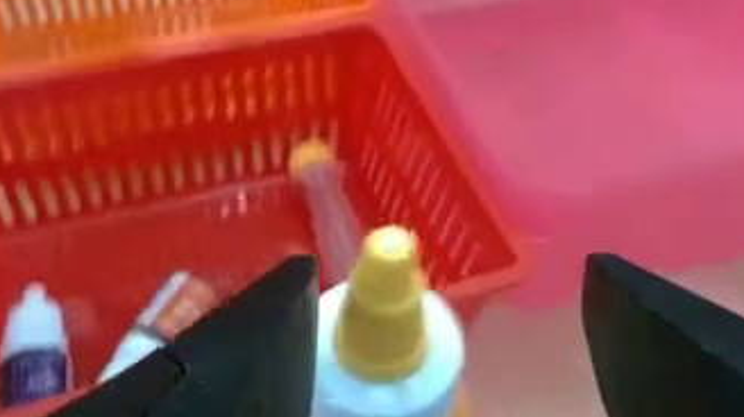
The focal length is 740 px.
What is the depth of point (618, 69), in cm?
33.0
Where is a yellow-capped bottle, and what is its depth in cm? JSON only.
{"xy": [391, 406], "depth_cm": 11.1}
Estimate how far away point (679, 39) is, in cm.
34.8
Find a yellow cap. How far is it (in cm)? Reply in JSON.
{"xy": [382, 316], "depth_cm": 10.8}
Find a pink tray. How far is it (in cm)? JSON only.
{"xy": [740, 55], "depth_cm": 34.1}
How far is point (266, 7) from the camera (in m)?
0.344
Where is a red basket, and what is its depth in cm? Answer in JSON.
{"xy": [89, 180], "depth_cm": 24.6}
